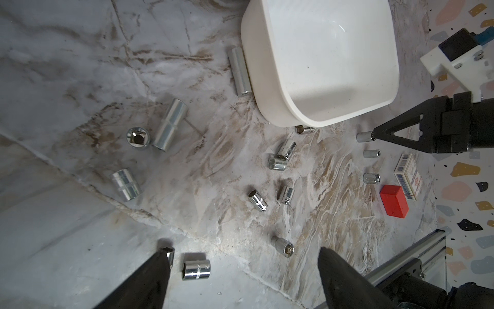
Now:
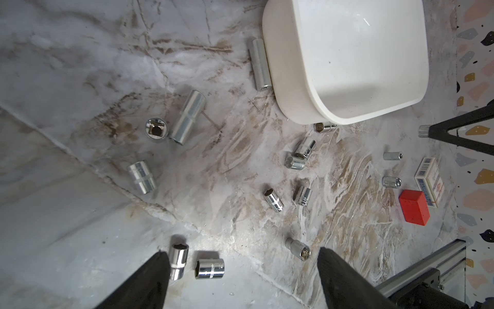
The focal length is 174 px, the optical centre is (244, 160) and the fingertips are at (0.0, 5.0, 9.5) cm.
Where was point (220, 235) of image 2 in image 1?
[206, 236]
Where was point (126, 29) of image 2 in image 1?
[106, 41]
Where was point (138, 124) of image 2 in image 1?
[121, 133]
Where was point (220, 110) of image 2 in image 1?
[202, 116]
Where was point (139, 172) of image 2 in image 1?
[123, 180]
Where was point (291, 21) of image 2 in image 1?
[264, 32]
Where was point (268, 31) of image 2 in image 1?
[246, 40]
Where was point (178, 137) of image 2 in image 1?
[160, 144]
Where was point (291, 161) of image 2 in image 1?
[274, 163]
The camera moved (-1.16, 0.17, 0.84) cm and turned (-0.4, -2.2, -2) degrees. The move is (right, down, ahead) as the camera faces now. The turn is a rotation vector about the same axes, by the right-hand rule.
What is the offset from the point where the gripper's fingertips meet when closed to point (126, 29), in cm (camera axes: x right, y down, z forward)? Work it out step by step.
Match in image 1: (106, 41)
Lens distortion: small
With the camera's turn undone = (106, 41) rotated by (0.4, 2.2, 2) degrees = (120, 38)
Parallax in y = 38 − 29 = 9 px, too small to triangulate
Depth by eye ≈ 14.6 cm
Right of the camera ≈ -9.9 cm
Down from the camera ≈ -10.4 cm
From the fingertips = (right, down, depth) − fingertips = (-9.9, -10.4, 14.6) − (0.0, 5.0, 9.5) = (-9.9, -15.4, 5.1) cm
Between the fingers? no
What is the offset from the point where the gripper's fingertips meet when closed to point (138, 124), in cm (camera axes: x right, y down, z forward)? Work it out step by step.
Match in image 1: (121, 133)
Lens distortion: small
With the camera's turn undone = (121, 133) rotated by (0.4, 2.2, 2) degrees = (132, 128)
Parallax in x = 132 − 138 = -6 px, too small to triangulate
Depth by eye ≈ 15.0 cm
Right of the camera ≈ -9.1 cm
Down from the camera ≈ -2.9 cm
From the fingertips = (right, down, depth) − fingertips = (-9.1, -2.9, 15.0) − (0.0, 5.0, 9.5) = (-9.1, -7.9, 5.5) cm
Between the fingers? no
